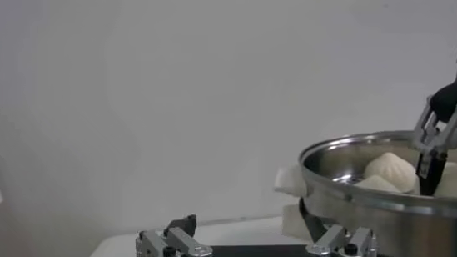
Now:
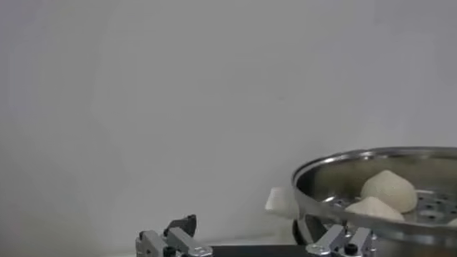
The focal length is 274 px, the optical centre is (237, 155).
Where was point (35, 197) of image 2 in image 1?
[47, 178]
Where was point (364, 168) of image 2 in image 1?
[367, 150]
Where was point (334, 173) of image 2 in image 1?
[339, 155]
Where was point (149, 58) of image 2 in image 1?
[157, 42]
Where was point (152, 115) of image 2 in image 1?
[160, 99]
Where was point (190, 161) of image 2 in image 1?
[197, 144]
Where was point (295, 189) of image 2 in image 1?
[303, 168]
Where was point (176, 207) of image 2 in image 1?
[183, 188]
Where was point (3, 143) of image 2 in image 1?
[15, 126]
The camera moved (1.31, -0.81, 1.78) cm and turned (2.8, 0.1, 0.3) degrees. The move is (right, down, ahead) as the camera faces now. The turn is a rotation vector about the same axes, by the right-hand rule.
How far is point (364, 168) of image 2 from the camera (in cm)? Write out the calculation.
In image 1: (367, 150)
Lens distortion: small
Corrected for the turn = (367, 150) rotated by (-2.8, -0.1, -0.3) degrees = (366, 163)
Disparity in y = 163 - 168 = -5 px, too small to triangulate
Estimated depth: about 45.3 cm
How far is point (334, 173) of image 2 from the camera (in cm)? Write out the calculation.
In image 1: (339, 155)
Lens distortion: small
Corrected for the turn = (339, 155) rotated by (-2.8, -0.1, -0.3) degrees = (339, 168)
Disparity in x = 339 - 334 = 5 px, too small to triangulate
Estimated depth: about 44.4 cm
